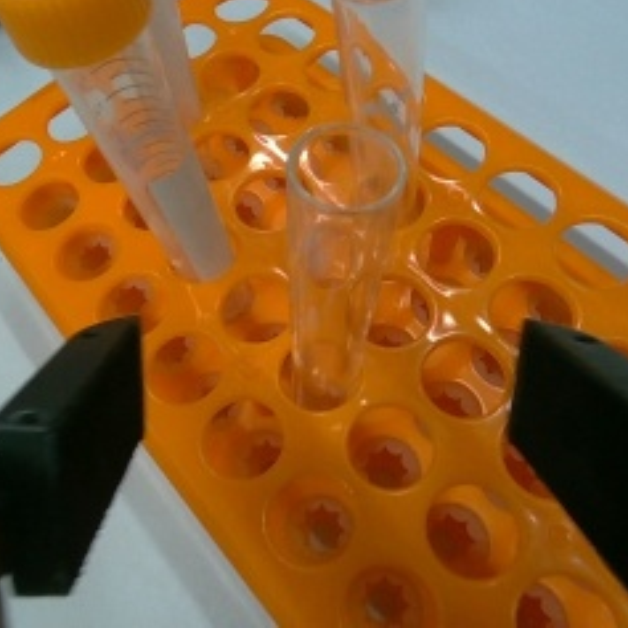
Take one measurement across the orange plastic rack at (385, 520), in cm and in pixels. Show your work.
Actual size ≈ 12.5 cm
Edges: (231, 558), (510, 133)
Apparent size = √((510 - 231)² + (558 - 133)²) = 508 px
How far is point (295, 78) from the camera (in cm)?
17.0
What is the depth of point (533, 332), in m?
0.09
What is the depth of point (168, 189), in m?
0.11
